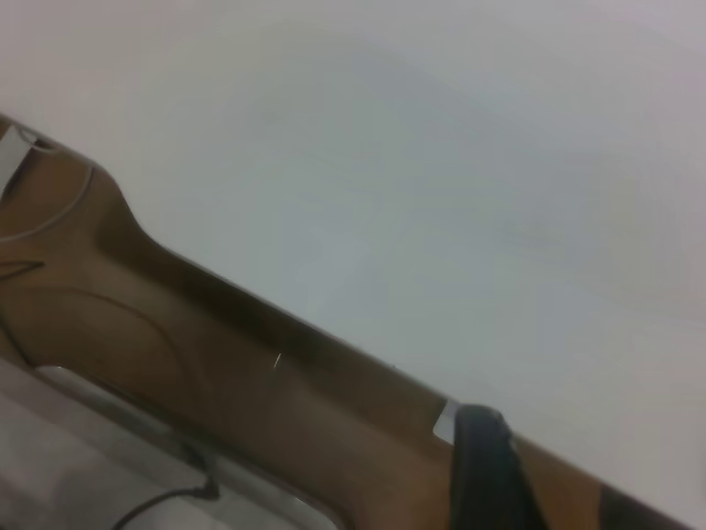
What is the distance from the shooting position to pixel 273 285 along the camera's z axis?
401mm

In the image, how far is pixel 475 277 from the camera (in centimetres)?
39.9

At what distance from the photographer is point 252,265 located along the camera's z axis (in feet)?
1.32

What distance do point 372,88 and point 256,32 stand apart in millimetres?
83

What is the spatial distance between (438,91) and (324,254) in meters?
0.12

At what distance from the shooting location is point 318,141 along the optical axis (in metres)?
0.41

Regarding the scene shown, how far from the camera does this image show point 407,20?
0.43 m

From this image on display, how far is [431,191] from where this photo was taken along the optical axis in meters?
0.41

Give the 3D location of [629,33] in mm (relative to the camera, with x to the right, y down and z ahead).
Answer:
(175, -147, 419)

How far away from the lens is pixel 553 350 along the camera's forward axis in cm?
39.0

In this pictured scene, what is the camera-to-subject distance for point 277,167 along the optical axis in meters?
0.41

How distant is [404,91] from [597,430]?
0.23 m

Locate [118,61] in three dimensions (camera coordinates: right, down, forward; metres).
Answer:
(-0.144, -0.132, 0.427)

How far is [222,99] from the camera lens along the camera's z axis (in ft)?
1.39

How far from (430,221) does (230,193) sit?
0.406 ft

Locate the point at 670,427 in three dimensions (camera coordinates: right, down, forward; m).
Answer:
(0.181, 0.088, 0.380)

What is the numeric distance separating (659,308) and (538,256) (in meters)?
0.07

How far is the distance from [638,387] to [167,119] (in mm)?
323
